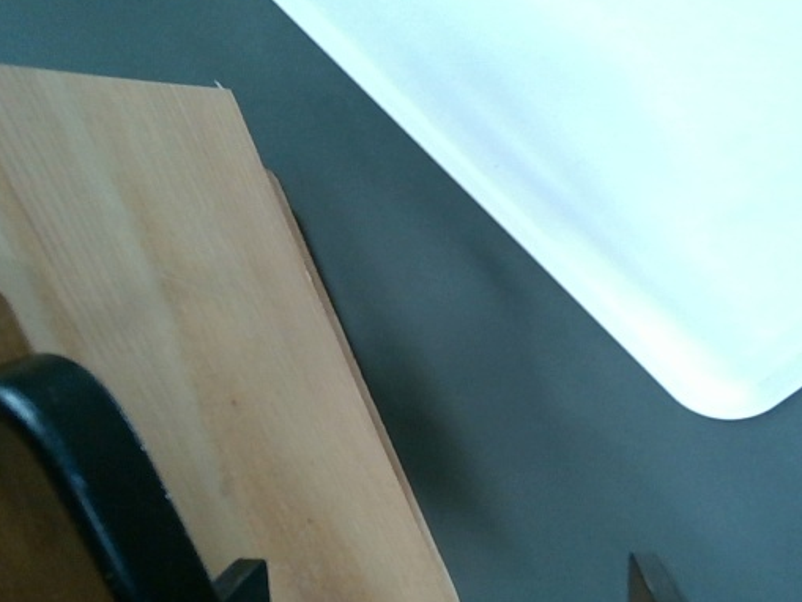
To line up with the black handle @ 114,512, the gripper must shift left.
